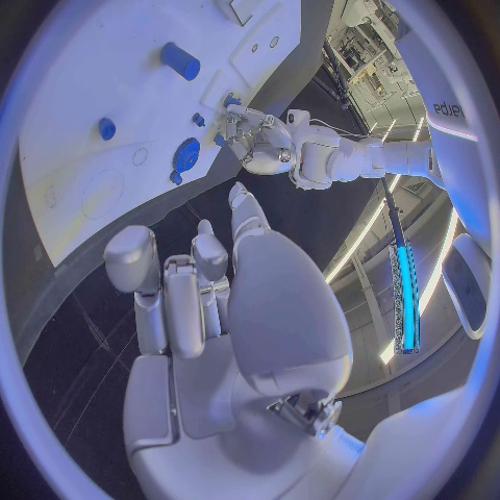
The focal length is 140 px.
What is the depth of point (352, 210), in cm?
110.3
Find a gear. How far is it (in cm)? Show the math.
Location: (185, 156)
Edges: (178, 172), (195, 138)
Size in pixels = sqrt((195 - 178)^2 + (172 - 138)^2) = 38 px
Actual size ≈ 5.8 cm
Distance = focal length * actual size / size in pixels = 140 * 5.8 / 38 = 21.4 cm
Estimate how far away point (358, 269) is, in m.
2.12
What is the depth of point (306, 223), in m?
1.10
